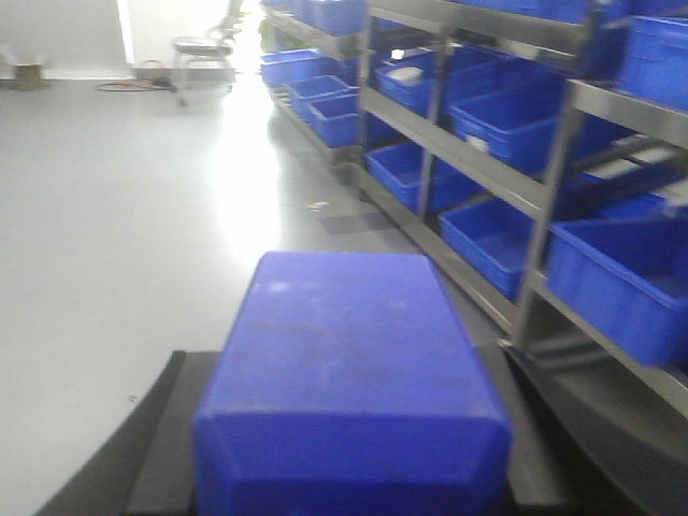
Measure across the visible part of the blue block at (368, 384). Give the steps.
Physical size ≈ 4.2 cm
Edges: (209, 384), (490, 384)
Size in the image = 490 - 209 = 281 px
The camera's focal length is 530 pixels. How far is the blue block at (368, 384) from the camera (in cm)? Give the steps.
Distance = focal length · physical size / size in the image = 530 · 4.2 / 281 = 7.9 cm
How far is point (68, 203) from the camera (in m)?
2.472
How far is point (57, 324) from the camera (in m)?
1.695
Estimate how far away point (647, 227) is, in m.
1.263
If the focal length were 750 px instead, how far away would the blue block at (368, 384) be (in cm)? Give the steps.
Distance = focal length · physical size / size in the image = 750 · 4.2 / 281 = 11.2 cm
